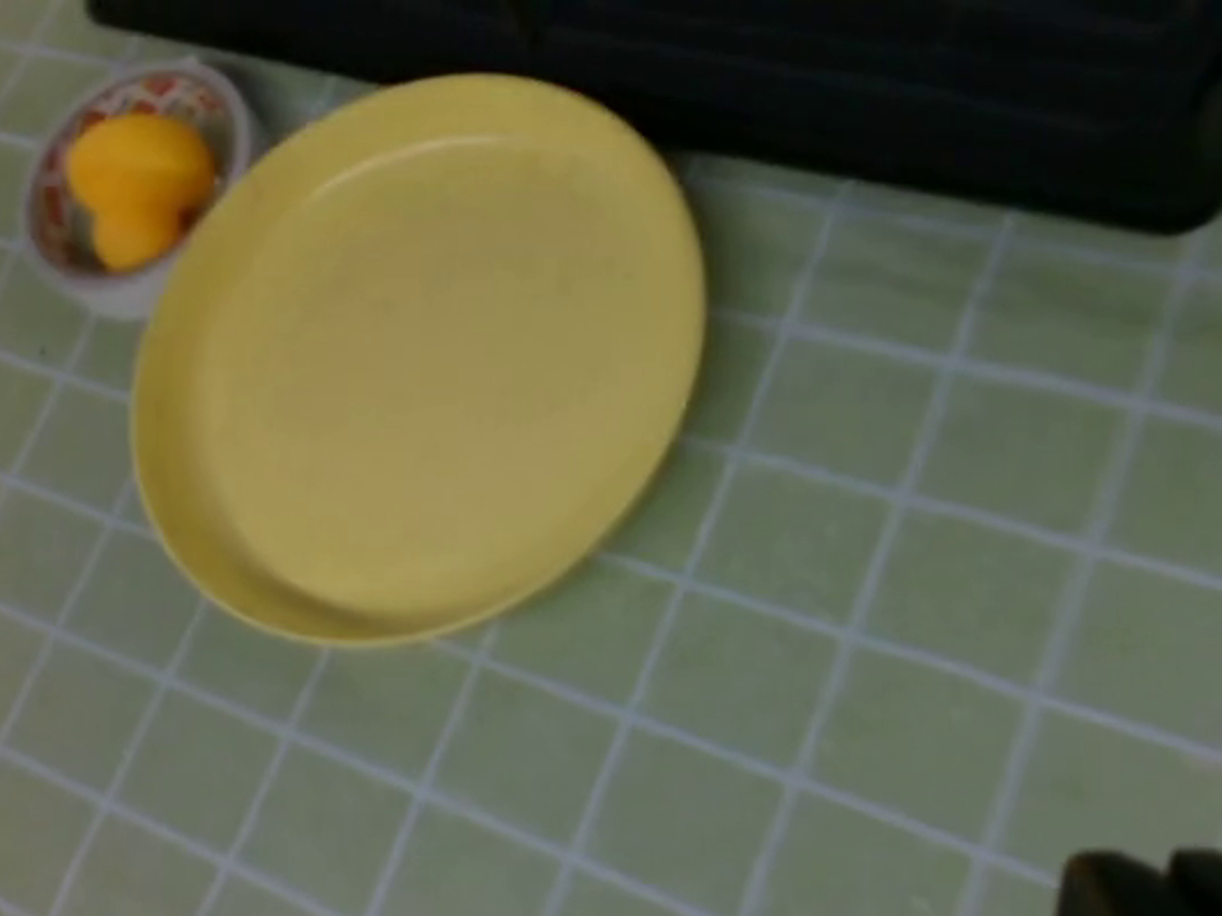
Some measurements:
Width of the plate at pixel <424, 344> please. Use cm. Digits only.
19
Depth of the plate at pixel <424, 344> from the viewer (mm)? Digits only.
448
